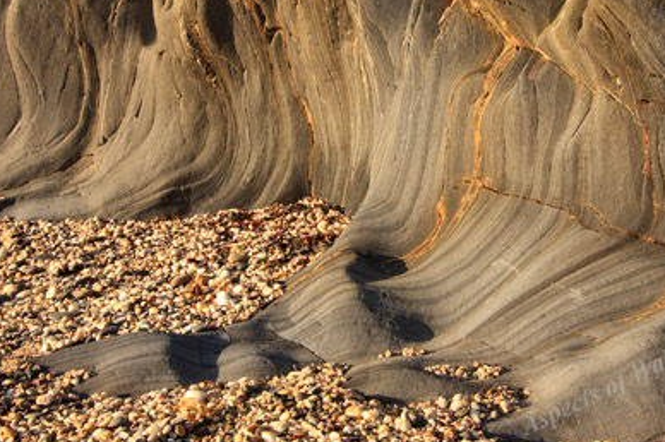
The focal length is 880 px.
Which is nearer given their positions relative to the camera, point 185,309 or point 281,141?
point 185,309

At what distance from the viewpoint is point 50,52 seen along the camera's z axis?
10.7m

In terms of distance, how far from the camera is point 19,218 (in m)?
9.29

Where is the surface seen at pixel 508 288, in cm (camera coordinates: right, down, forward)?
(103, 40, 514)

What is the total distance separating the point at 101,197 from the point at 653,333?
255 inches

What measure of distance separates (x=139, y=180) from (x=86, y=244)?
1161 mm

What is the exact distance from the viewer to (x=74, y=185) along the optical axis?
32.0ft

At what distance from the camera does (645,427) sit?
379cm

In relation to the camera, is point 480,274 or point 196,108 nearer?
point 480,274

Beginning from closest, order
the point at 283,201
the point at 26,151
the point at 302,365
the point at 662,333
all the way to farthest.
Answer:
the point at 662,333 < the point at 302,365 < the point at 283,201 < the point at 26,151

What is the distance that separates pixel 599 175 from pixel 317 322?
6.35 feet

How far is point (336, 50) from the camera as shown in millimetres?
7893

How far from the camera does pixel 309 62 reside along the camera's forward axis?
323 inches

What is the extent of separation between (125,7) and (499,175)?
19.3 ft

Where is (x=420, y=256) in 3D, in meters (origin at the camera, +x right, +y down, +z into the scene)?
(0.61, 0.24, 6.05)

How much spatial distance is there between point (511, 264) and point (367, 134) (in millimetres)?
2699

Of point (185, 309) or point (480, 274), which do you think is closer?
point (480, 274)

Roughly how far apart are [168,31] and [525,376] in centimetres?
630

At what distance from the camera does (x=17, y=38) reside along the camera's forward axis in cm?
1077

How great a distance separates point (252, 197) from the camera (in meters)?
8.79

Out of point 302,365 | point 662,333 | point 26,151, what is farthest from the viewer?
point 26,151

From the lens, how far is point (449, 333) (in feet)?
17.0

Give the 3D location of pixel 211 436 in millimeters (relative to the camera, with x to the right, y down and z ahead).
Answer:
(-562, 1006, 4232)
